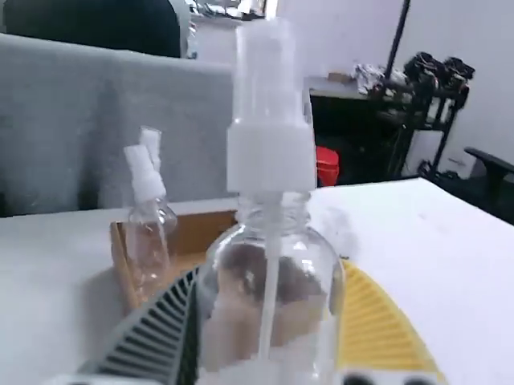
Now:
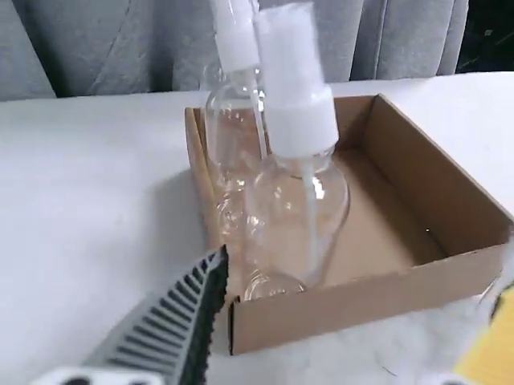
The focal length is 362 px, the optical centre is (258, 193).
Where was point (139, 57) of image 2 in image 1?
[71, 184]
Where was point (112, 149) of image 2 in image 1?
[44, 256]
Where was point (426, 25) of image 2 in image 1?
hidden
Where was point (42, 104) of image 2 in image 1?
out of view
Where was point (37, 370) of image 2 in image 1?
out of view
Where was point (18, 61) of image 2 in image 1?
out of view
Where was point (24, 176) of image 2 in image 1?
out of view
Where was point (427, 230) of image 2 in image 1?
hidden
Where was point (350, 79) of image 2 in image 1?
hidden
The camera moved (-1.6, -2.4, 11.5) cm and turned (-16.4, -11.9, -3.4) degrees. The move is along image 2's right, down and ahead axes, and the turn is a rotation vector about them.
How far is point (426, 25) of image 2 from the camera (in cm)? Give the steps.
In image 1: hidden, so can't triangulate
Depth by eye ~ 38.3 cm
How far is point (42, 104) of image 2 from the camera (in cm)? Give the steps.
In image 1: out of view, so can't triangulate
Depth by eye ~ 37.0 cm
